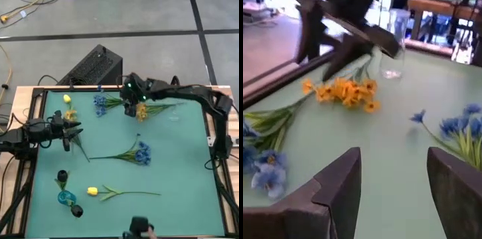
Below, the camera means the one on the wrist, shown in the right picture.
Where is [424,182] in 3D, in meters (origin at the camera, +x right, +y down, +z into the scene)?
(0.079, 0.081, 0.303)

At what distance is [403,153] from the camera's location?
34.6 cm

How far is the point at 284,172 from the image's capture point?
275 millimetres

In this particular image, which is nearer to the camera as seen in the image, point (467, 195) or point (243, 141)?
point (467, 195)

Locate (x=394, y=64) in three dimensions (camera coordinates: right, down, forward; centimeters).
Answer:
(7.5, -12.8, 55.3)

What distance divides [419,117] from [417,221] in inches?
6.74

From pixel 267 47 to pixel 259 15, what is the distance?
1136 millimetres

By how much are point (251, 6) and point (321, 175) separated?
435.6 centimetres

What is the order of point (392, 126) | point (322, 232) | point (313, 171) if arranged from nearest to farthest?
1. point (322, 232)
2. point (313, 171)
3. point (392, 126)

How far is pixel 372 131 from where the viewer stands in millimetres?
382

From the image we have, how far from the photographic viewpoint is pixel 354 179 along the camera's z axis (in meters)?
0.084

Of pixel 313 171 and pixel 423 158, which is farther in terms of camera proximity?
pixel 423 158

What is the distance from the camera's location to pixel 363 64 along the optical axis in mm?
604

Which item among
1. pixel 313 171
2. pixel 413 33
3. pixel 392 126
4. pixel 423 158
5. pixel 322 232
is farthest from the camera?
pixel 413 33

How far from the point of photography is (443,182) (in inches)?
3.37

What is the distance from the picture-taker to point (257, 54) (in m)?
2.742

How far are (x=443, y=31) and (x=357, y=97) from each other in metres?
2.902

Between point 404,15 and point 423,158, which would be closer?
point 423,158

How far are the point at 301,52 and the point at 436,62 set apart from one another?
0.437 metres

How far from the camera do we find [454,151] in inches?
14.05

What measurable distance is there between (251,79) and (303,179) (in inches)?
87.63

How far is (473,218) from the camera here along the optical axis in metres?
0.065

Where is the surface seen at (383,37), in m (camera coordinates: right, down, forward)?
(0.027, -0.106, 0.307)
